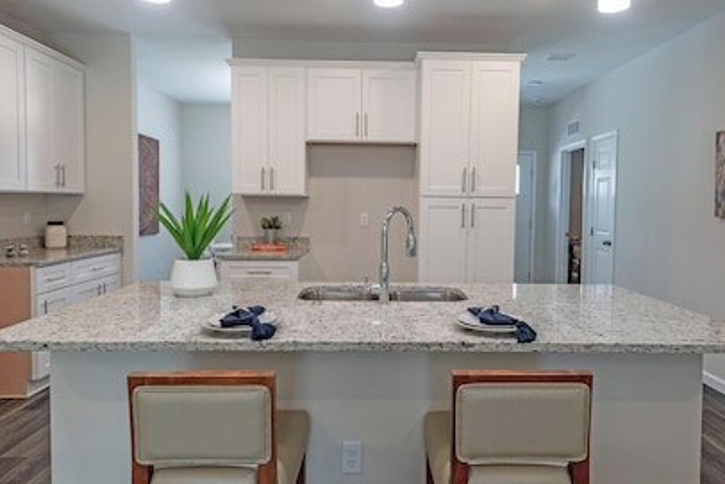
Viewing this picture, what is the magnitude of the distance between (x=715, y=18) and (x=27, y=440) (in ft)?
17.2

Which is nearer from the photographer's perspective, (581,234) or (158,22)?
(158,22)

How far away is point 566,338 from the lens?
1696mm

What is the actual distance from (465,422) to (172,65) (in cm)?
530

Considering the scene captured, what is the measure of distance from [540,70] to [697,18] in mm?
1717

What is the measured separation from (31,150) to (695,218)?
5025 millimetres

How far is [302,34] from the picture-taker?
456cm

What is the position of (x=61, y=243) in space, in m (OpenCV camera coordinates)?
(-2.51, 0.01, 4.73)

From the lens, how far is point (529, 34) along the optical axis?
4449mm

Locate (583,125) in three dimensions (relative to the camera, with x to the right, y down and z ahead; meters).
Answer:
(2.58, -1.35, 6.28)

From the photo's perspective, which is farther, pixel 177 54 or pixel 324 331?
pixel 177 54

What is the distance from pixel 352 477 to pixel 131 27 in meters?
4.06

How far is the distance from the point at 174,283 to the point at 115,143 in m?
2.95

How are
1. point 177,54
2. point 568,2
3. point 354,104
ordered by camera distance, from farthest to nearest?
point 177,54
point 354,104
point 568,2

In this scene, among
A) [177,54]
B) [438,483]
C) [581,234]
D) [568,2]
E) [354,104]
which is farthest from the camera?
[581,234]

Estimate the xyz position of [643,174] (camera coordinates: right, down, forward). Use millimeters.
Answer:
(2574, -621, 4904)

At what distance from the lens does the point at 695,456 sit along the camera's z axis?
6.32 ft

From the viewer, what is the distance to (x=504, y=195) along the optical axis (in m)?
4.34

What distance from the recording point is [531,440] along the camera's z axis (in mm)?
1437

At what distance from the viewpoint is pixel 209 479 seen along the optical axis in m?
1.49

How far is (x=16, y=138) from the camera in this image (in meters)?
4.03

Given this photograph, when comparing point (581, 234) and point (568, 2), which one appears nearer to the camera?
point (568, 2)

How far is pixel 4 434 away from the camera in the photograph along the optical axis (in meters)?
3.19
